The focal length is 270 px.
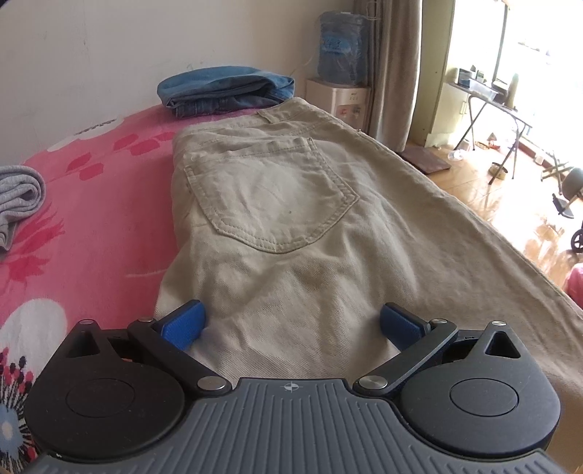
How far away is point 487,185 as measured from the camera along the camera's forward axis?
1273mm

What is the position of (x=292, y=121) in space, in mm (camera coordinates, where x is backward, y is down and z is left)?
(-297, -138, 0)

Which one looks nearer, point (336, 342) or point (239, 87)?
point (336, 342)

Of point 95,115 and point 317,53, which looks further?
point 317,53

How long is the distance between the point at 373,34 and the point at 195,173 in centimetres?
130.2

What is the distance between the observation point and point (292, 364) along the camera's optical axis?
0.111 meters

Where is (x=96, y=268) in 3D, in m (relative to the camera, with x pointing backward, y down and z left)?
(-0.177, 0.022, 0.156)

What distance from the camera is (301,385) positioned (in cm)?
6.4

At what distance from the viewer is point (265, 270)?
5.85 inches

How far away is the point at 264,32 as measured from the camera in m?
1.034

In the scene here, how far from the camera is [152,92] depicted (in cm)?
100.4

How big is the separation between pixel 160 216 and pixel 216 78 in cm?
38.1

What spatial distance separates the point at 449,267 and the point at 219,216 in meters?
0.153

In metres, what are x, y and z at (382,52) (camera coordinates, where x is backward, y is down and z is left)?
(-1.016, -0.890, -0.425)

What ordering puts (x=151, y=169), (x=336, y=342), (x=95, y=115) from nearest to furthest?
(x=336, y=342) < (x=151, y=169) < (x=95, y=115)

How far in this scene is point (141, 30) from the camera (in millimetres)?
776

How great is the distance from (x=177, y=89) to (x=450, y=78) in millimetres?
1509

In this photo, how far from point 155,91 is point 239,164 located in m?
1.161

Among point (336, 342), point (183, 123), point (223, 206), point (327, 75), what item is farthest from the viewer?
point (327, 75)

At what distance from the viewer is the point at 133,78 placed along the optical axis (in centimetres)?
91.3

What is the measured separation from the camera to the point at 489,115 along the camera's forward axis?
4.674ft

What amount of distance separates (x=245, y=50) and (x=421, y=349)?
4.581 ft

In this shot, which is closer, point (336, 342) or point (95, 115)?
point (336, 342)
